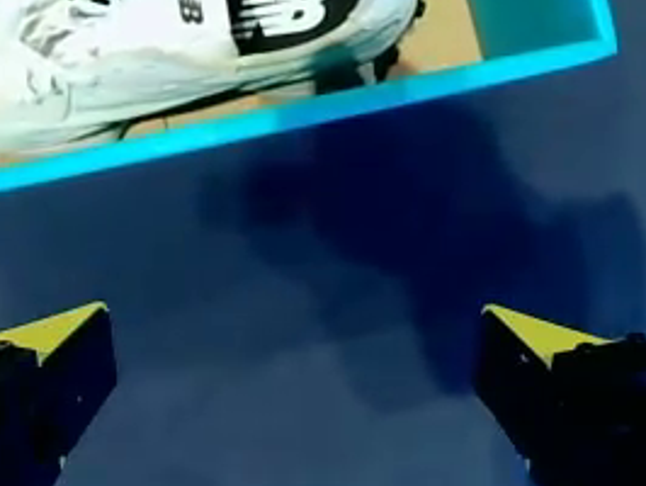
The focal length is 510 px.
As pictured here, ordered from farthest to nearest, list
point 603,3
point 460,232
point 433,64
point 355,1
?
1. point 460,232
2. point 433,64
3. point 355,1
4. point 603,3

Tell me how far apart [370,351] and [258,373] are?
0.08 meters

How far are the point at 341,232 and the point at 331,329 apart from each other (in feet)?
0.22

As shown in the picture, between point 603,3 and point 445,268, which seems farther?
point 445,268

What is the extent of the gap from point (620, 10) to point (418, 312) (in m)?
0.27

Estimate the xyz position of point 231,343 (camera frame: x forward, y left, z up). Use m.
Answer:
(0.340, 0.060, -0.070)

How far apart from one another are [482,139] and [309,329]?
16.9 cm

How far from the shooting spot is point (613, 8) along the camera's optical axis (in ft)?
1.02

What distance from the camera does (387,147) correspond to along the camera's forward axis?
31.8 centimetres

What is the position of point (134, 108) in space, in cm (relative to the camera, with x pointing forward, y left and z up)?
(22.6, 9.0, 6.2)

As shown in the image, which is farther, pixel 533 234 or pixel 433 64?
pixel 533 234

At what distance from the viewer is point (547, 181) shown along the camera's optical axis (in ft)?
1.09

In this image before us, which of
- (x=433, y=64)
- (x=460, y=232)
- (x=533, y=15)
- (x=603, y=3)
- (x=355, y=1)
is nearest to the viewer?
(x=603, y=3)

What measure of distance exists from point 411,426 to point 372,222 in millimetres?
160

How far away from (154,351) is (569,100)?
0.34 meters

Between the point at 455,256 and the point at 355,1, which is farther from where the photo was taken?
the point at 455,256

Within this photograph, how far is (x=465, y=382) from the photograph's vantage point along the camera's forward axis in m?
0.36

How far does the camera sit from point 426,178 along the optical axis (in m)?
0.33

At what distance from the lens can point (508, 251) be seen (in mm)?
340

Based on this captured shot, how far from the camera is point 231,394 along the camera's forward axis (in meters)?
0.35

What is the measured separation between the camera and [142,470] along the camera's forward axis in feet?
1.18

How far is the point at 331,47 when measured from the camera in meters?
0.21

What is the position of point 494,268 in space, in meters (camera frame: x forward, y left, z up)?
(0.342, -0.118, -0.021)
